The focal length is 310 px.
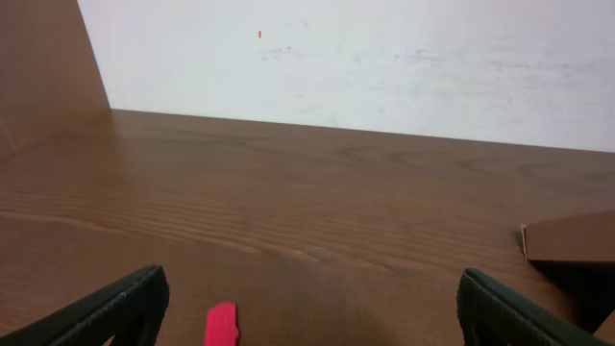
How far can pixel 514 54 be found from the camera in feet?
1.630

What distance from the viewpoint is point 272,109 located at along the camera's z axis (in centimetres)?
62.2

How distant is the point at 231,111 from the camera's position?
640mm

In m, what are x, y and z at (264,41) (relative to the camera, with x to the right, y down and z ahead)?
(-0.082, -0.237, 0.560)

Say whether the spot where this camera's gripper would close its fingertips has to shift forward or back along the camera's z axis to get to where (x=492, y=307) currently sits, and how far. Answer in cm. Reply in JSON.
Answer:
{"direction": "back", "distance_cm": 1.8}

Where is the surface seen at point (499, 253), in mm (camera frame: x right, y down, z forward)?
(207, 87, 339)

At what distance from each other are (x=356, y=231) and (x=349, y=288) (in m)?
0.083

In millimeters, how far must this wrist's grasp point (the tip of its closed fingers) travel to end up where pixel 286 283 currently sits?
218

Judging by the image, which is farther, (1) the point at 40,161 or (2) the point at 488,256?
(1) the point at 40,161

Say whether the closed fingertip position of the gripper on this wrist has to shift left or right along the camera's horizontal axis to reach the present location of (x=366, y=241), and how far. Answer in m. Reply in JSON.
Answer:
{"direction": "right", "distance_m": 0.064}

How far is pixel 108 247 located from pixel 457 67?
0.565 meters

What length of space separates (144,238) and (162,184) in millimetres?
112

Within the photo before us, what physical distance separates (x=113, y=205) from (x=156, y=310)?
0.369 meters

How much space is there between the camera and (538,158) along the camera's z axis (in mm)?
533

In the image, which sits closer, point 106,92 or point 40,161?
point 40,161

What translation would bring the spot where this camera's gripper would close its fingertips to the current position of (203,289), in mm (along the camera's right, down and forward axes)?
(-100, 75, 196)

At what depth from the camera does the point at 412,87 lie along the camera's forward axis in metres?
0.550

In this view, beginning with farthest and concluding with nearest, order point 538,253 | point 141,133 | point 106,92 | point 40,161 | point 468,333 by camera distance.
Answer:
point 106,92, point 141,133, point 40,161, point 538,253, point 468,333

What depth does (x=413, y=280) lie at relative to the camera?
0.307 metres

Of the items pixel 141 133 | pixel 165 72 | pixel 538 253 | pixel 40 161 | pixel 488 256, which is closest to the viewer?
pixel 538 253

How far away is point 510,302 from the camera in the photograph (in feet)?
0.237

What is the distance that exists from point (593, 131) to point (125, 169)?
2.542 ft

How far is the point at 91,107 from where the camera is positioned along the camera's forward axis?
2.124 feet

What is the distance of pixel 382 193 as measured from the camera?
43.2 cm

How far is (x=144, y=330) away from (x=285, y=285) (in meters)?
0.224

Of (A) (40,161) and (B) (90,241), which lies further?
(A) (40,161)

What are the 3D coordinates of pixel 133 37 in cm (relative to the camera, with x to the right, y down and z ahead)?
(-34.5, -26.6, 60.2)
